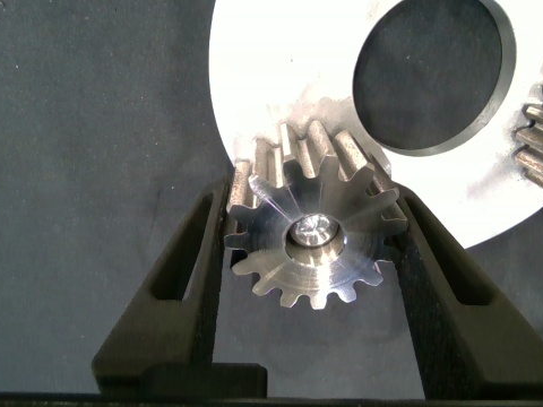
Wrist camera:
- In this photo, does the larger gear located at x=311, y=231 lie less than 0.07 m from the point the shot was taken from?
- no
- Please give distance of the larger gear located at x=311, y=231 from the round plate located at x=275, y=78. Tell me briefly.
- ~0.049 m
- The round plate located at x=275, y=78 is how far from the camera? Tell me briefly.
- 0.114 m.
